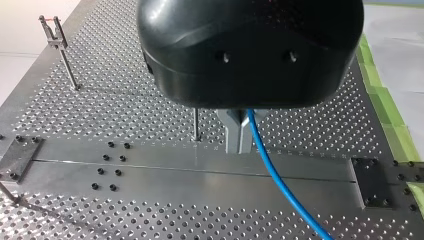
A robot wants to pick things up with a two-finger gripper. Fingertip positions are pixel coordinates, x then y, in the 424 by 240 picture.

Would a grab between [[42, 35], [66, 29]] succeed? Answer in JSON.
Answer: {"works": true}

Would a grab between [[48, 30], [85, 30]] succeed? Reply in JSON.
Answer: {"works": false, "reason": "finger_hits_object"}

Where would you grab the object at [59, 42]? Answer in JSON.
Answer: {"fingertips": [[34, 30], [73, 34]]}

